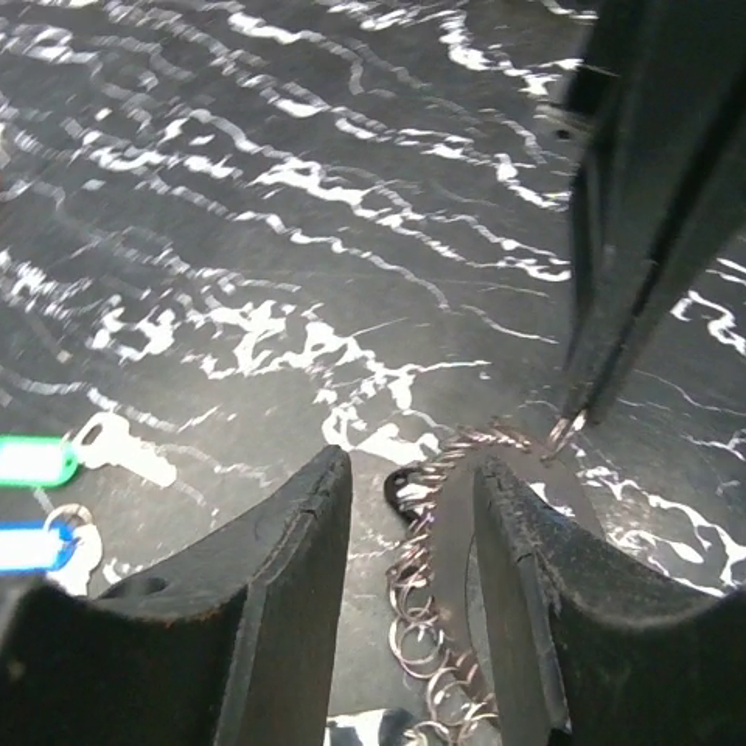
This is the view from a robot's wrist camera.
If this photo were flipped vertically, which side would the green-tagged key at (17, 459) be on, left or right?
Left
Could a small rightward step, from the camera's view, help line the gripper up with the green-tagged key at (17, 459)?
No
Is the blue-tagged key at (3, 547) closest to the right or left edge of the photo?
Left
